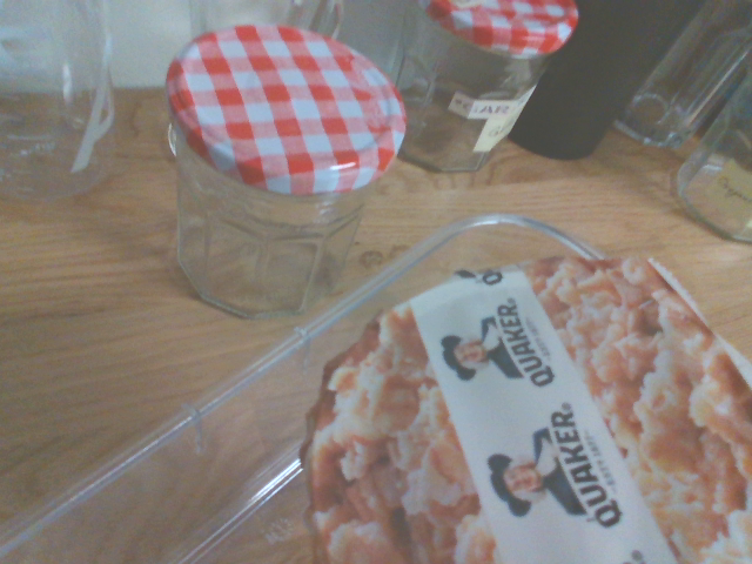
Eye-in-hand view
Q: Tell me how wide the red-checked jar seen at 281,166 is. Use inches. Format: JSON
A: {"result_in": 3.1}
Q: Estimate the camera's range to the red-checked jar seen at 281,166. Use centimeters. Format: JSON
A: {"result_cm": 23.3}
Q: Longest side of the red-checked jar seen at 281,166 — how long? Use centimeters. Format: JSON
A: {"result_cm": 11.8}
